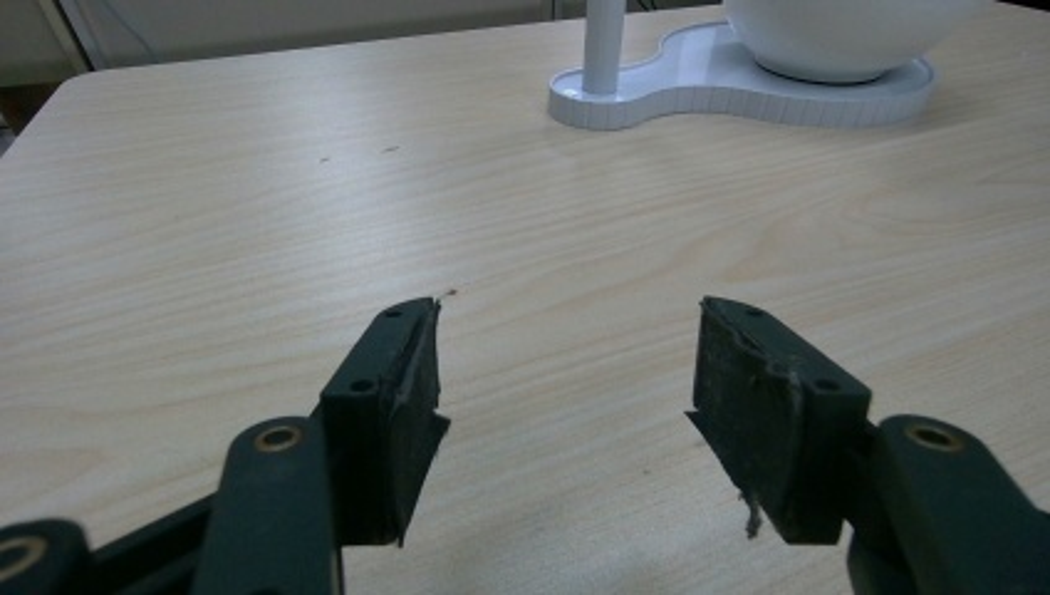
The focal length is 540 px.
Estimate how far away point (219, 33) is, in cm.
124.5
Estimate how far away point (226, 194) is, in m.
0.243
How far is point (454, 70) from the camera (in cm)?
37.1
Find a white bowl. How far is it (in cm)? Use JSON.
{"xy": [815, 40], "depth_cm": 28.4}
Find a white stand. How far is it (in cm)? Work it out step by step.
Position in the image: (702, 78)
Opposite edges: (585, 61), (891, 121)
Size in pixels = sqrt((891 - 585)^2 + (121 - 61)^2) = 312 px
Real size: about 17.7 cm
Depth = focal length * real size / size in pixels = 540 * 17.7 / 312 = 30.6 cm
